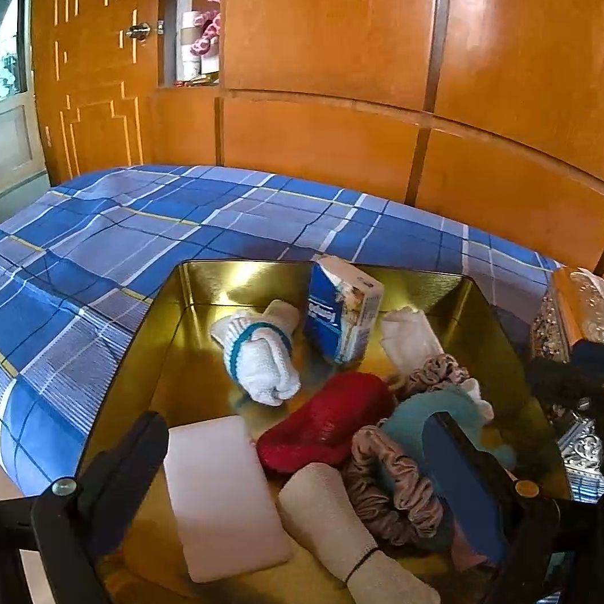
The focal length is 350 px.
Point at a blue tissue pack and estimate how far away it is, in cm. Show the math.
Location: (343, 317)
Edges: (307, 303), (374, 322)
Size in pixels = √((374 − 307)² + (322 − 303)²) = 70 px
True size ≈ 5.4 cm
Distance from the camera = focal length × true size / size in pixels = 350 × 5.4 / 70 = 27.0 cm
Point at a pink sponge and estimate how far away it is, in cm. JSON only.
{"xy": [224, 499], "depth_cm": 17.2}
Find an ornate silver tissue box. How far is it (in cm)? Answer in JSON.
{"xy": [594, 311], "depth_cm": 19.3}
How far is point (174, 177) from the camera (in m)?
0.612
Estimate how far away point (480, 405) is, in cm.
20.0
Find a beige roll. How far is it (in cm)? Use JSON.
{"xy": [354, 545], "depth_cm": 14.1}
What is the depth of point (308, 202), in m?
0.519
